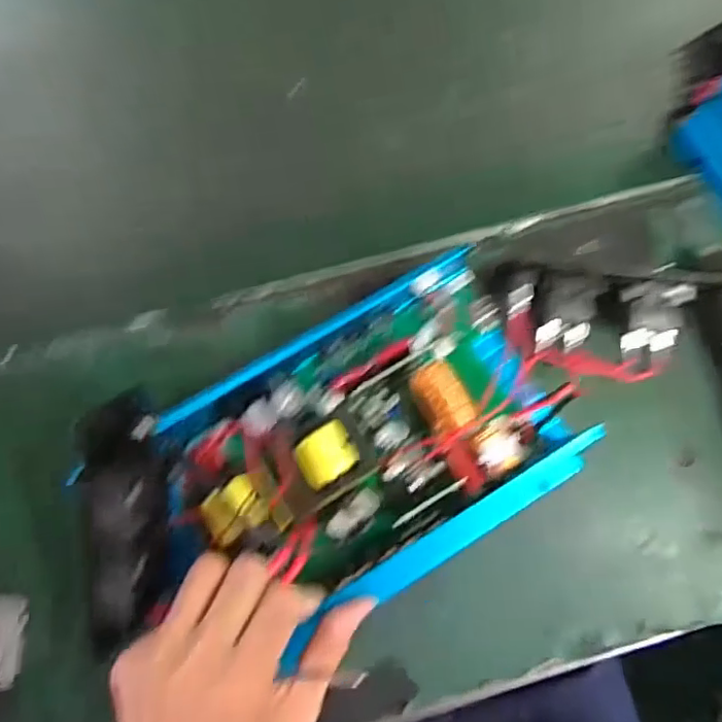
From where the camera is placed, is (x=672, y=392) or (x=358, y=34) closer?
(x=672, y=392)

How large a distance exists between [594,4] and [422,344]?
53.53 inches

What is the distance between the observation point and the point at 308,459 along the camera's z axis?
33.6cm

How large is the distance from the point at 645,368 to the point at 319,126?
1025 millimetres

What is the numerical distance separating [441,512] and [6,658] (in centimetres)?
26.7

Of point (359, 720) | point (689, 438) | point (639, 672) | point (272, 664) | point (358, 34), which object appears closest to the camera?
point (272, 664)

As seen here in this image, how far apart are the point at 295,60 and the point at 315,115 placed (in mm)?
113

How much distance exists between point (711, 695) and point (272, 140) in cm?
130.5

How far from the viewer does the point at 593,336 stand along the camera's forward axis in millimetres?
404

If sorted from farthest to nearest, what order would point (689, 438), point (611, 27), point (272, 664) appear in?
point (611, 27), point (689, 438), point (272, 664)

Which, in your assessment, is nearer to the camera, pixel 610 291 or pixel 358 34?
pixel 610 291

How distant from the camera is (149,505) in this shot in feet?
1.01

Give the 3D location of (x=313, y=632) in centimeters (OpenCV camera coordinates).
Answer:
(-2.4, 13.7, 29.9)

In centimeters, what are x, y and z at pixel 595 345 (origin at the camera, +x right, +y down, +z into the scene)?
(15.7, -1.0, 40.2)

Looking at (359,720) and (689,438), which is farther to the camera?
(689,438)

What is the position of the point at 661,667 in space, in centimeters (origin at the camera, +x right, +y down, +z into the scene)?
(53.2, 54.4, 105.7)

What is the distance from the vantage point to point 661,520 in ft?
1.28

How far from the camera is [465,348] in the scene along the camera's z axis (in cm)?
39.3

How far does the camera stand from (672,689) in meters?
1.04

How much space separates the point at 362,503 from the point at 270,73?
109.1cm

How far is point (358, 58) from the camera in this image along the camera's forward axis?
121.6 cm

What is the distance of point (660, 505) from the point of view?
0.39 m

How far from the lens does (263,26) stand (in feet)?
3.67
